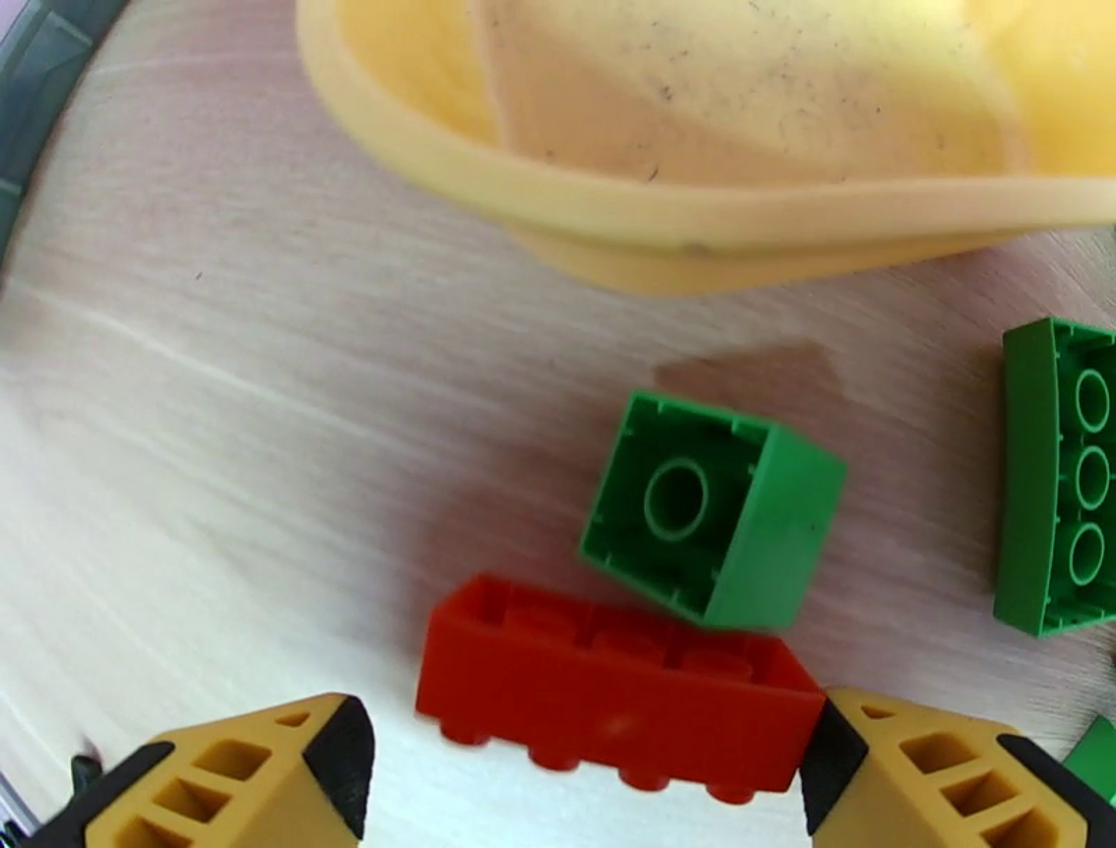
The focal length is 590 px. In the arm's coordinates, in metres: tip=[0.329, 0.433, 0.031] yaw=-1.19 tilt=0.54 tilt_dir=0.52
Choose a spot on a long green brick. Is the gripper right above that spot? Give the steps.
Long green brick: pixel (1060, 474)
Spot straight below the gripper: (588, 731)
Error right in the picture ~ 0.097 m
Error up in the picture ~ 0.040 m
Picture right, in the arm's axes = (cos(yaw), sin(yaw)) = (cos(-1.19), sin(-1.19)) = (0.372, -0.928)
Picture up, in the arm's axes = (-sin(yaw), cos(yaw)) = (0.928, 0.372)
Move = error right * picture right + error up * picture up = 0.097 * (0.372, -0.928) + 0.040 * (0.928, 0.372) = (0.073, -0.075) m
New position = tip + move = (0.329, 0.433) + (0.073, -0.075) = (0.402, 0.358) m
Distance to move = sqrt(0.073**2 + (-0.075)**2) = 0.105 m
Lined up (within 0.02 m)? 0.105 >= 0.02, so no
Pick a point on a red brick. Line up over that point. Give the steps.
Red brick: pixel (615, 691)
Spot straight below the gripper: (588, 731)
Error right in the picture ~ 0.005 m
Error up in the picture ~ 0.011 m
Picture right, in the arm's axes = (cos(yaw), sin(yaw)) = (cos(-1.19), sin(-1.19)) = (0.372, -0.928)
Picture up, in the arm's axes = (-sin(yaw), cos(yaw)) = (0.928, 0.372)
Move = error right * picture right + error up * picture up = 0.005 * (0.372, -0.928) + 0.011 * (0.928, 0.372) = (0.012, -0.001) m
New position = tip + move = (0.329, 0.433) + (0.012, -0.001) = (0.341, 0.432) m
Distance to move = sqrt(0.012**2 + (-0.001)**2) = 0.012 m
Lined up already (within 0.02 m)? 0.012 < 0.02, so yes
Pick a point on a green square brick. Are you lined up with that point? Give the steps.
Green square brick: pixel (712, 509)
Spot straight below the gripper: (588, 731)
Error right in the picture ~ 0.019 m
Error up in the picture ~ 0.038 m
Picture right, in the arm's axes = (cos(yaw), sin(yaw)) = (cos(-1.19), sin(-1.19)) = (0.372, -0.928)
Picture up, in the arm's axes = (-sin(yaw), cos(yaw)) = (0.928, 0.372)
Move = error right * picture right + error up * picture up = 0.019 * (0.372, -0.928) + 0.038 * (0.928, 0.372) = (0.042, -0.003) m
New position = tip + move = (0.329, 0.433) + (0.042, -0.003) = (0.371, 0.430) m
Distance to move = sqrt(0.042**2 + (-0.003)**2) = 0.042 m
Lined up (within 0.02 m)? 0.042 >= 0.02, so no
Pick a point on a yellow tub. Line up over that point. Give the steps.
Yellow tub: pixel (671, 222)
Spot straight below the gripper: (588, 731)
Error right in the picture ~ 0.010 m
Error up in the picture ~ 0.064 m
Picture right, in the arm's axes = (cos(yaw), sin(yaw)) = (cos(-1.19), sin(-1.19)) = (0.372, -0.928)
Picture up, in the arm's axes = (-sin(yaw), cos(yaw)) = (0.928, 0.372)
Move = error right * picture right + error up * picture up = 0.010 * (0.372, -0.928) + 0.064 * (0.928, 0.372) = (0.063, 0.015) m
New position = tip + move = (0.329, 0.433) + (0.063, 0.015) = (0.392, 0.448) m
Distance to move = sqrt(0.063**2 + 0.015**2) = 0.065 m
Lined up already (within 0.02 m)? 0.065 >= 0.02, so no
